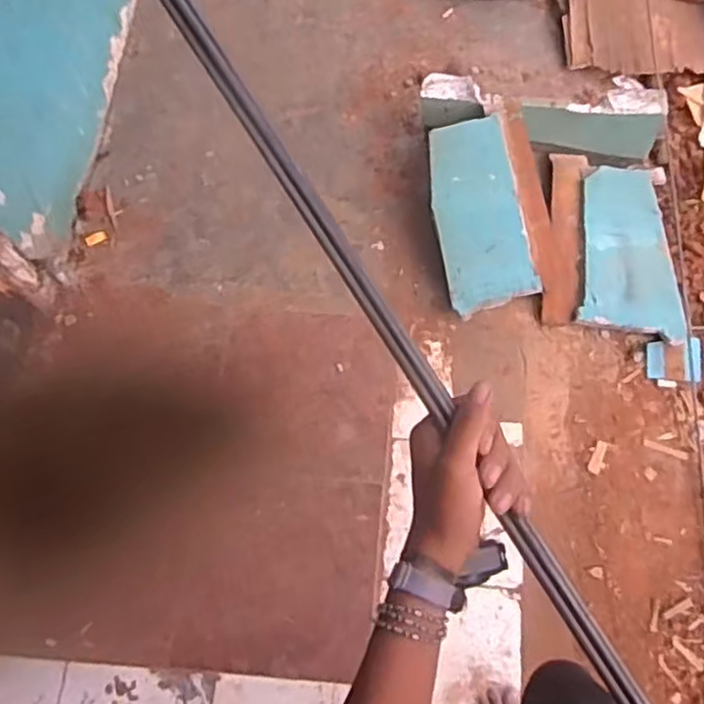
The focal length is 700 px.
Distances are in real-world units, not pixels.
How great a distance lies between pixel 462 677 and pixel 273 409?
67.5cm

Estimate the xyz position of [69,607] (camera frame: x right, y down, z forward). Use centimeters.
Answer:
(-56.0, 51.1, 145.9)

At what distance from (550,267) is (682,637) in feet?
2.743

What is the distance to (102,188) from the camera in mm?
1821

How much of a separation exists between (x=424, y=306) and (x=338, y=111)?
61.5 centimetres

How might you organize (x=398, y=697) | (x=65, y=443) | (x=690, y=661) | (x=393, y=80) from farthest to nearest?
(x=393, y=80), (x=65, y=443), (x=690, y=661), (x=398, y=697)

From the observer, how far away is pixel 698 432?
1573mm

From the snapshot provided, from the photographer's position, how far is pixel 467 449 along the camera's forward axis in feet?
1.578

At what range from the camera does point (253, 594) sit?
1.442m

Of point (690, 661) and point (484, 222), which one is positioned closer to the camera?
point (690, 661)

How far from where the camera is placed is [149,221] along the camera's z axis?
1.805 m

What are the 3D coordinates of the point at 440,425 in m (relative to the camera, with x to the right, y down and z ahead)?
(0.064, 0.052, 0.494)

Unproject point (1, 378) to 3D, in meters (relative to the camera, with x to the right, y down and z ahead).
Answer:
(-0.760, 0.057, 1.588)

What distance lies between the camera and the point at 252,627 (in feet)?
4.649

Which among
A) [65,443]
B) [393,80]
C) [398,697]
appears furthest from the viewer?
[393,80]

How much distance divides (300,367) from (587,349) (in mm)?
690

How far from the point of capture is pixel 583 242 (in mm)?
1704

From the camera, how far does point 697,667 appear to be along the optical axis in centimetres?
138.4

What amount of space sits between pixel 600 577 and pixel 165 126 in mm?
1551

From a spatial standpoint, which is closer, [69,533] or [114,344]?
[69,533]

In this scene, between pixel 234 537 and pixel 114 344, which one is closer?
pixel 234 537

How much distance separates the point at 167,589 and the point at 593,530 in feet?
2.968

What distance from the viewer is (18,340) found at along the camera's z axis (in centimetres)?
161.7
